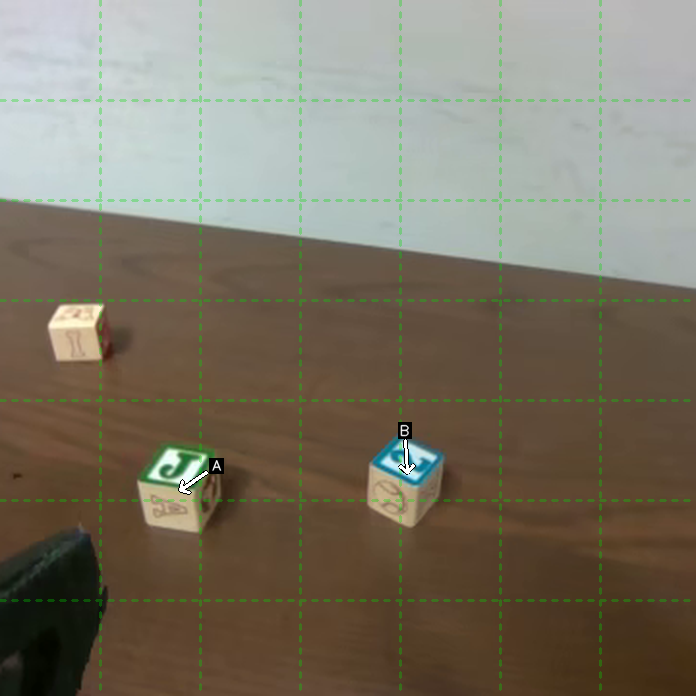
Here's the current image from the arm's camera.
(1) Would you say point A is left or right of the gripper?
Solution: Left.
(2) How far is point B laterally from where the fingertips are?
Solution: Right by 5 mm.
